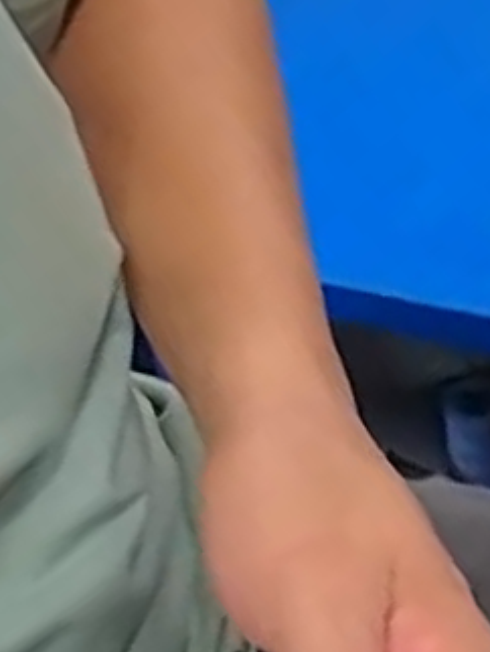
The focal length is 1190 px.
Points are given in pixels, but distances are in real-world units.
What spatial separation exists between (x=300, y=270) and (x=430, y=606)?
0.114 meters

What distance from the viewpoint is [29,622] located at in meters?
0.331

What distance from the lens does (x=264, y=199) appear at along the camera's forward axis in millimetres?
347

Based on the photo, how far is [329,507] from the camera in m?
0.264

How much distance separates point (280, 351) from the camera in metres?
0.306

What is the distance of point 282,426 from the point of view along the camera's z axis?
0.281 metres

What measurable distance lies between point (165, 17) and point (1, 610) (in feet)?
0.618

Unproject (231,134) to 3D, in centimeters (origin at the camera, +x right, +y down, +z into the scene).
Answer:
(-0.4, -5.7, 36.0)

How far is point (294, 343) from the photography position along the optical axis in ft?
1.020

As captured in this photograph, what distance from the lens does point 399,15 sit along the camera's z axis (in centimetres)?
90.6

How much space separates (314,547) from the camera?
0.255 metres

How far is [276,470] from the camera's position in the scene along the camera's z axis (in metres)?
0.269

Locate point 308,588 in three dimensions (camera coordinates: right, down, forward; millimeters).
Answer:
(14, 55, 249)

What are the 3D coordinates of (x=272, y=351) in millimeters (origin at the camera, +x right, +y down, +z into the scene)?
(7, 7, 306)
